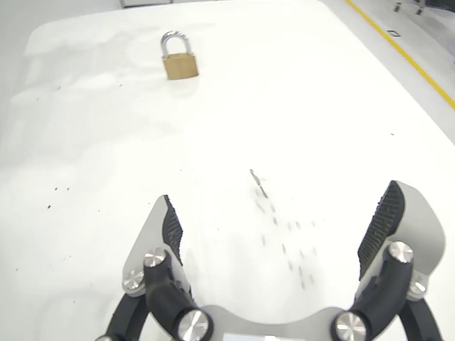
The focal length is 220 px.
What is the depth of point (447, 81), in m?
1.540
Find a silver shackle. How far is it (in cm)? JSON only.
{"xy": [188, 47], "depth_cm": 29.5}
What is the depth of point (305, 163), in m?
0.253
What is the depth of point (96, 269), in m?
0.194
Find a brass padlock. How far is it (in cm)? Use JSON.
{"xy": [180, 65], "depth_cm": 30.2}
